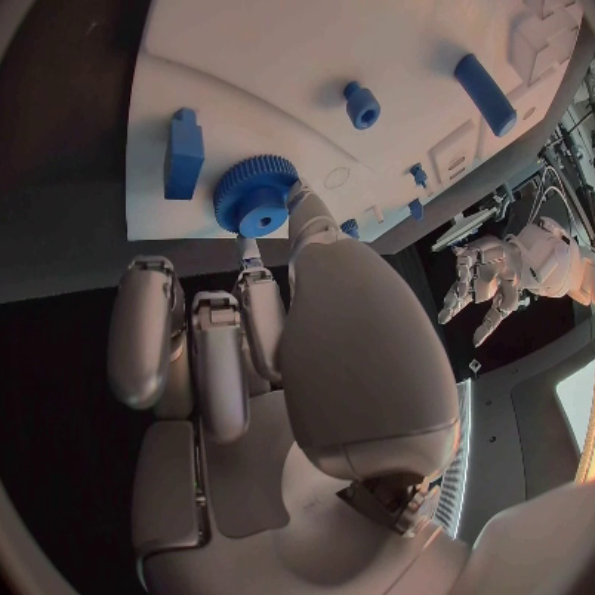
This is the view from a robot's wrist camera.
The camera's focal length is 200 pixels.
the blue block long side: 3.1cm.
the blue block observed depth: 5.9cm.
